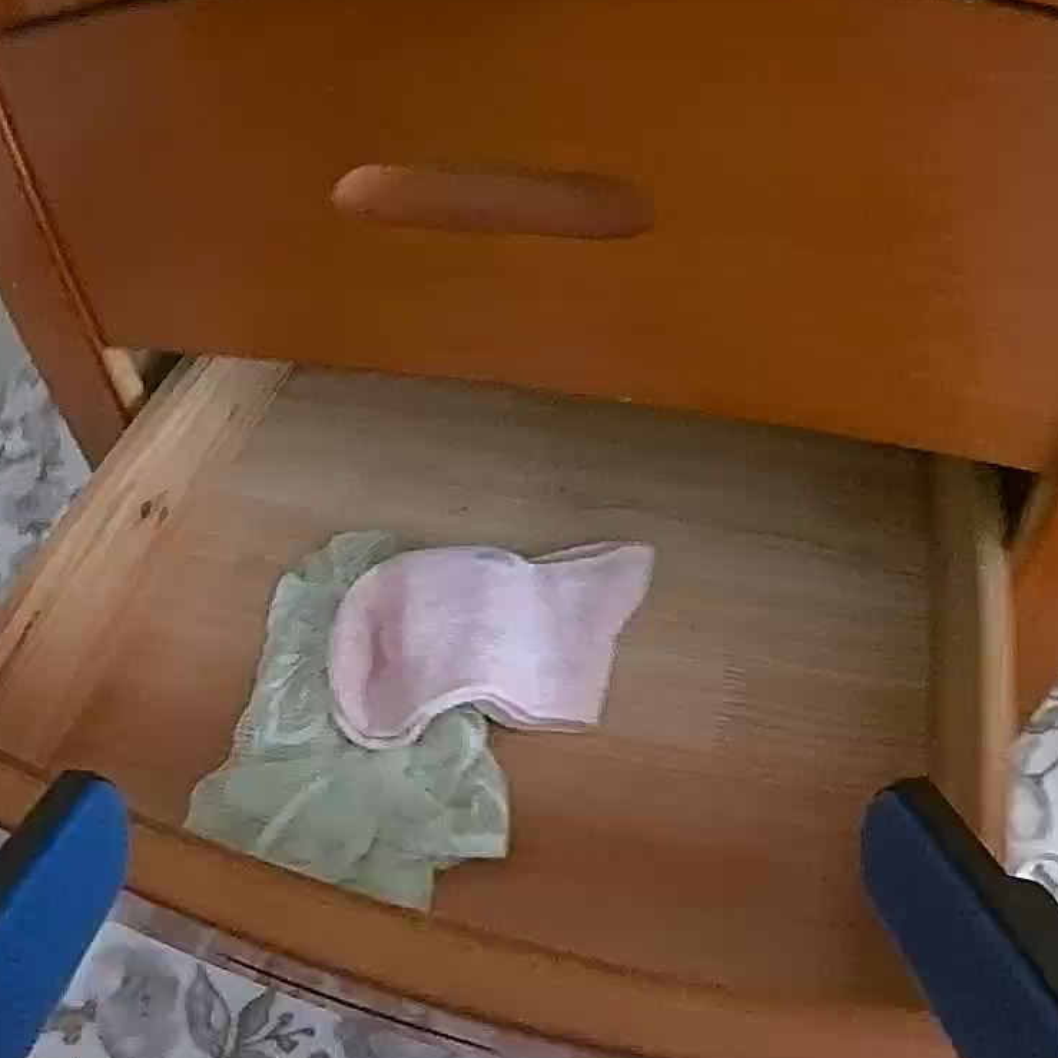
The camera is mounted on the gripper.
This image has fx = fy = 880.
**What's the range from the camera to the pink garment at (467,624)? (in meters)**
Around 0.317 m.

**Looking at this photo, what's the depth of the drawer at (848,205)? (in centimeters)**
Looks like 21.0 cm.

